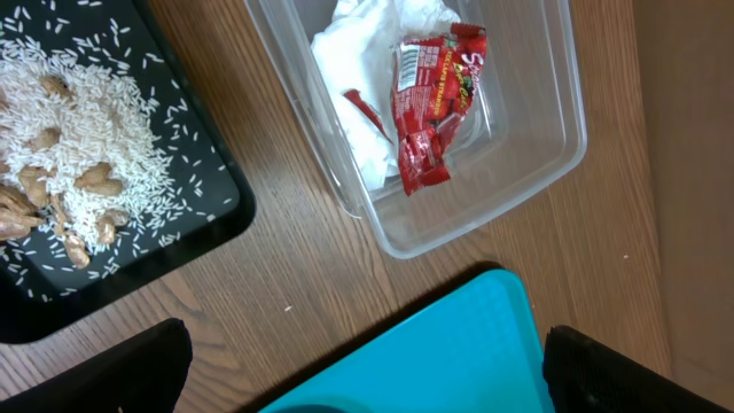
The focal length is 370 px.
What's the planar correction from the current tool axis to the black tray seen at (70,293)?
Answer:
The sideways and vertical offset from the gripper's axis to the black tray seen at (70,293) is 222 mm left and 105 mm down.
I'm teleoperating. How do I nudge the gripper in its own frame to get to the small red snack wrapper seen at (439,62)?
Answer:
The move is 51 mm right, 49 mm up and 216 mm forward.
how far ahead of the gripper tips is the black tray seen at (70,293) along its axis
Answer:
147 mm.
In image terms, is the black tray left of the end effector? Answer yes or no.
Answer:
Yes.
